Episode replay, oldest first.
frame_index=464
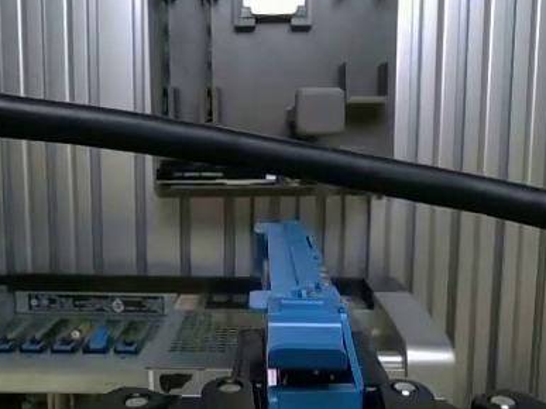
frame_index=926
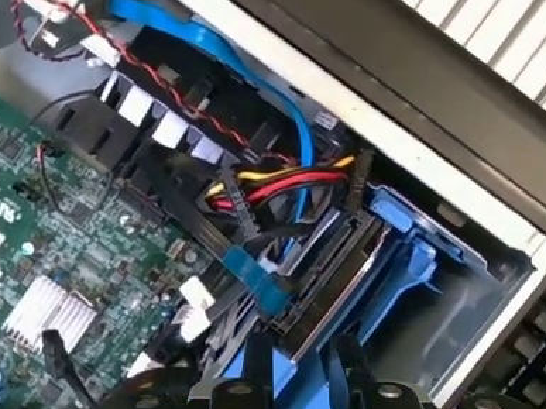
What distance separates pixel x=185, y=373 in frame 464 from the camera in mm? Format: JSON {"estimate_mm": 333}
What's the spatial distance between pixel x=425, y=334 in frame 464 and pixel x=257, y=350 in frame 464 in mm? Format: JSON {"estimate_mm": 242}
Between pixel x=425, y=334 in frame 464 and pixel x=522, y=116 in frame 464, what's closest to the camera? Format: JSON {"estimate": "pixel x=425, y=334 in frame 464"}
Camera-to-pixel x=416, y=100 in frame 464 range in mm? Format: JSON {"estimate_mm": 483}
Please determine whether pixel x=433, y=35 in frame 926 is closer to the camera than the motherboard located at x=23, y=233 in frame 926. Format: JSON {"estimate": true}
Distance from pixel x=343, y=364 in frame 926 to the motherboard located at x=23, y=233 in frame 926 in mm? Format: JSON {"estimate_mm": 284}
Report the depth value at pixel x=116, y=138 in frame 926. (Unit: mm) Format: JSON {"estimate_mm": 270}
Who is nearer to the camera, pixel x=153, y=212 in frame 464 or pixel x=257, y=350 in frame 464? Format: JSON {"estimate": "pixel x=257, y=350 in frame 464"}
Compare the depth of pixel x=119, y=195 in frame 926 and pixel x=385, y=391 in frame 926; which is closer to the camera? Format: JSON {"estimate": "pixel x=385, y=391 in frame 926"}
